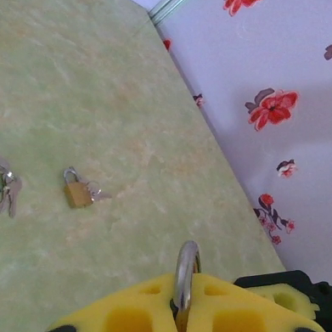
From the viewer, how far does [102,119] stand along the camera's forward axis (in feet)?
1.475

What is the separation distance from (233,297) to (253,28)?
78.1 cm

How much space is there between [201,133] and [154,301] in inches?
25.55

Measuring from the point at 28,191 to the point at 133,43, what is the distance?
448mm

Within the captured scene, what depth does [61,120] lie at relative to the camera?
0.387m

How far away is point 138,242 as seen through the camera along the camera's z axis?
38.4cm

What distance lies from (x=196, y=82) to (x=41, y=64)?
1.595 ft

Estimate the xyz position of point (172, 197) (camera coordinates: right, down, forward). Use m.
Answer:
(0.010, 0.046, 0.490)

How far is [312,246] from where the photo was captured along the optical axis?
0.714 m

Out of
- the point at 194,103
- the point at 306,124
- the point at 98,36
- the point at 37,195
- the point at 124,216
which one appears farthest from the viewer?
the point at 194,103

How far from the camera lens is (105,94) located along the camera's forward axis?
1.598 feet

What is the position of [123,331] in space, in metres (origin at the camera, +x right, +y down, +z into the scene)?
(-0.009, 0.036, 0.073)

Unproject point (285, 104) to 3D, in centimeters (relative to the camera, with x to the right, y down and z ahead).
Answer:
(26.5, -13.7, 72.6)

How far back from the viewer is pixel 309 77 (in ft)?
2.294

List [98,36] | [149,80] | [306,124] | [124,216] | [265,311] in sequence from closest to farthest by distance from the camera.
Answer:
[265,311], [124,216], [98,36], [149,80], [306,124]

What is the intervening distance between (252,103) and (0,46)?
0.547 m

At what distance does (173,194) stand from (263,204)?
346 millimetres

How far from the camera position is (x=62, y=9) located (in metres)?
0.513

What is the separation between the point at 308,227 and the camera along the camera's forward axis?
0.717 m

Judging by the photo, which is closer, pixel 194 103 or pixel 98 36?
pixel 98 36

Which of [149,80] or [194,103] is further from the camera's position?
[194,103]

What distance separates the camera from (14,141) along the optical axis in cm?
32.2

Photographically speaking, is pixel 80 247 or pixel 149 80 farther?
pixel 149 80
